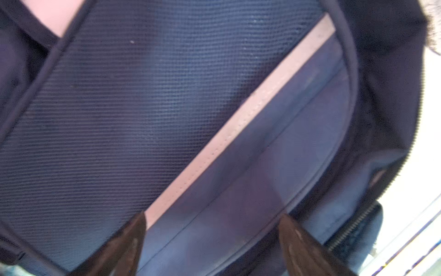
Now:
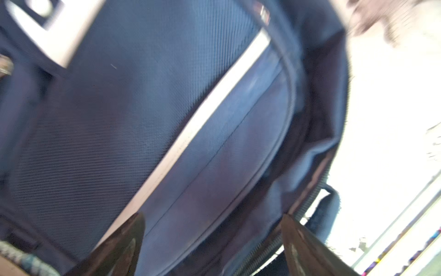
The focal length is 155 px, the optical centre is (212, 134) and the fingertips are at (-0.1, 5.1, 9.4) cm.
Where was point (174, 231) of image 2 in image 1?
[196, 247]
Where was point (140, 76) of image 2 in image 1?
[165, 56]
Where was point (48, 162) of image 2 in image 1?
[38, 161]
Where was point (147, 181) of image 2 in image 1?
[166, 190]
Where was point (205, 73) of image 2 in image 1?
[251, 59]
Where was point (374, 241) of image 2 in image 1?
[384, 247]
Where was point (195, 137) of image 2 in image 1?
[234, 140]
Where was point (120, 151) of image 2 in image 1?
[134, 151]
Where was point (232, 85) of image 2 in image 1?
[286, 79]
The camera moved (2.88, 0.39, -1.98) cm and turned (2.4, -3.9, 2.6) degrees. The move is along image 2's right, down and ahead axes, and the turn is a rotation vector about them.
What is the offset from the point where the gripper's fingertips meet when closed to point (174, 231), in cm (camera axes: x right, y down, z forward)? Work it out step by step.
Same point in image 1: (196, 247)
Lens distortion: small
With the camera's turn undone = (196, 247) rotated by (-2.4, 3.9, -2.6) degrees = (212, 257)
Parallax in x = 212 - 174 = 38 px
Pixels from centre = 212 - 212 = 0 px
Depth = (focal length * move right - pixels from centre * move ahead) / parallax = (155 * 2.88 - 0 * (-1.98)) / 38 = (446.4 - 0) / 38 = 446.4 / 38 = 11.7 cm
Right of the camera ~ -2.8 cm
Down from the camera ~ 6.8 cm
From the fingertips = (right, down, depth) - fingertips = (-2.8, 6.8, 11.7) - (-0.1, 5.1, 9.4) = (-2.7, 1.7, 2.3) cm
Is that point where the fingertips would close? no
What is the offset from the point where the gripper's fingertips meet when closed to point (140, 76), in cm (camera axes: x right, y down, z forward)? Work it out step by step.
Same point in image 1: (165, 56)
Lens distortion: small
With the camera's turn undone = (165, 56) rotated by (-2.4, 3.9, -2.6) degrees = (174, 67)
Parallax in x = 174 - 140 = 34 px
Pixels from centre = 174 - 212 = -38 px
Depth = (focal length * move right - pixels from centre * move ahead) / parallax = (155 * 2.88 - (-38) * (-1.98)) / 34 = (446.4 - 75.24) / 34 = 371.16 / 34 = 10.9 cm
Right of the camera ~ -5.0 cm
Down from the camera ~ -3.9 cm
From the fingertips = (right, down, depth) - fingertips = (-5.0, -3.9, 10.9) - (-0.1, 5.1, 9.4) = (-4.9, -9.0, 1.5) cm
Is that point where the fingertips would close? no
